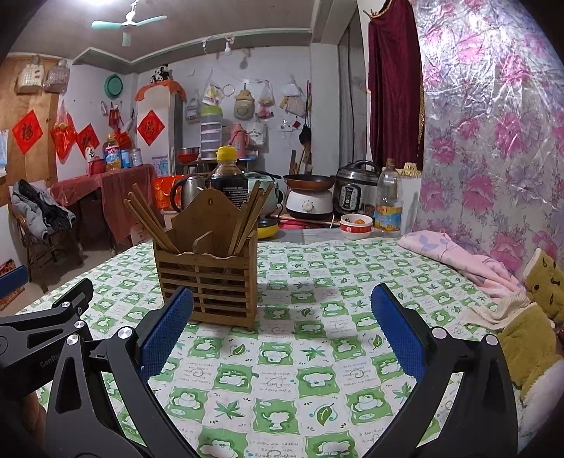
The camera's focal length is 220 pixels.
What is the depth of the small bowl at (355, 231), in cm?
76.7
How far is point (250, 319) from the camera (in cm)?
28.6
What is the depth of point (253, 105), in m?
2.26
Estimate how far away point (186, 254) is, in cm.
26.9
